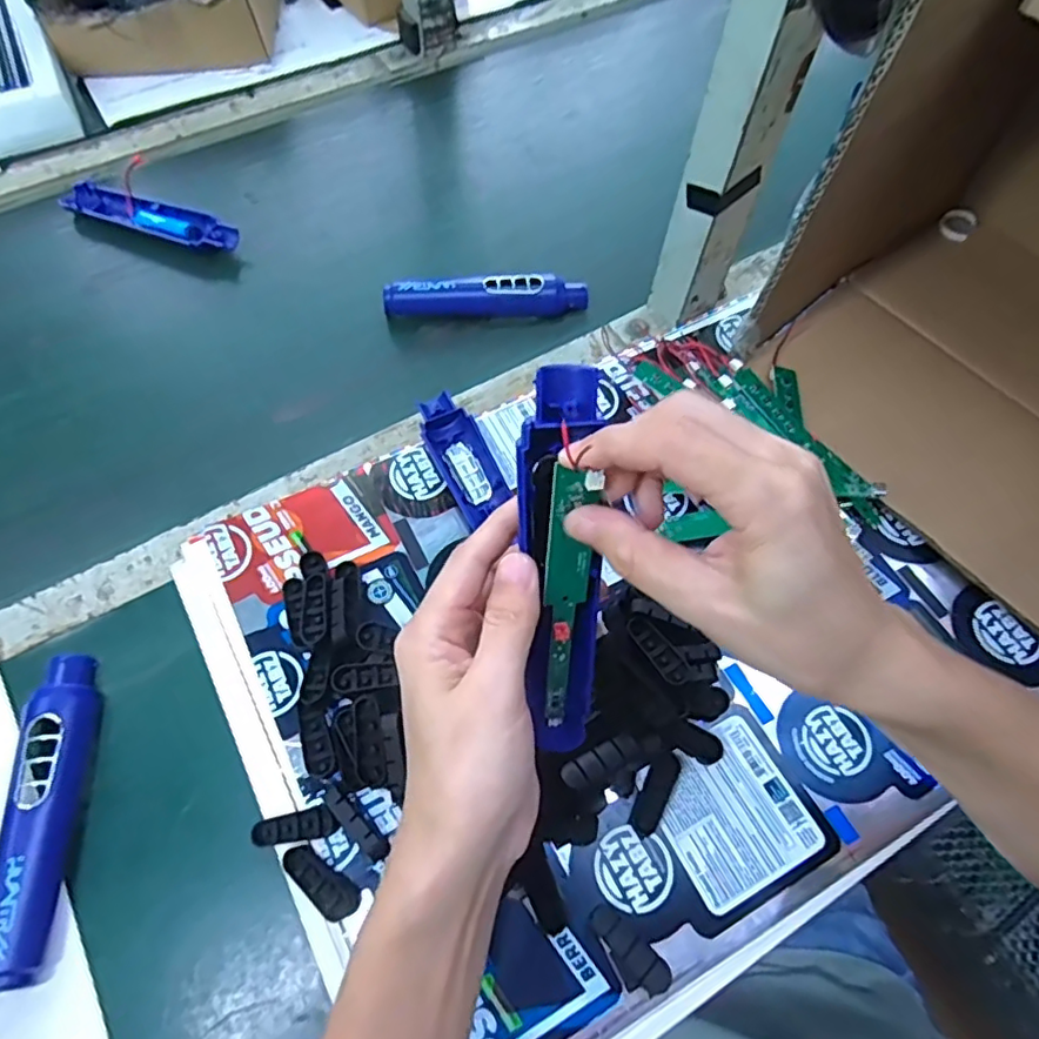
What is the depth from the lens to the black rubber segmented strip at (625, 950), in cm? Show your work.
Edges: (606, 904), (658, 995)
Real size across the view ≈ 5.5 cm
Size in the image = √((658 − 606)² + (995 − 904)²) = 105 px
Focal length ≈ 670 px
Distance from the camera = focal length × real size ÷ size in the image = 670 × 5.5 ÷ 105 = 35.1 cm
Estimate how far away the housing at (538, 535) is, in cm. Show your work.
Edges: (562, 364), (552, 750)
Real size across the view ≈ 16.8 cm
Size in the image = √((562 − 552)² + (750 − 364)²) = 386 px
Distance from the camera = focal length × real size ÷ size in the image = 670 × 16.8 ÷ 386 = 29.2 cm
